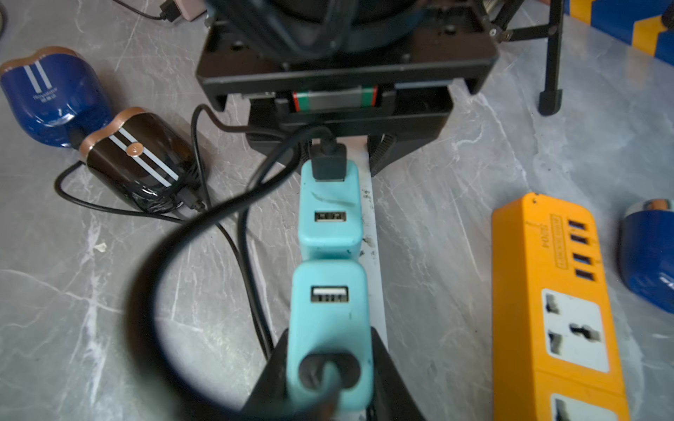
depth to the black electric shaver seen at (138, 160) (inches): 6.0
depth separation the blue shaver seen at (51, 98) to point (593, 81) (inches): 3.5
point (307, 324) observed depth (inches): 2.8
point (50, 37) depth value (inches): 9.0
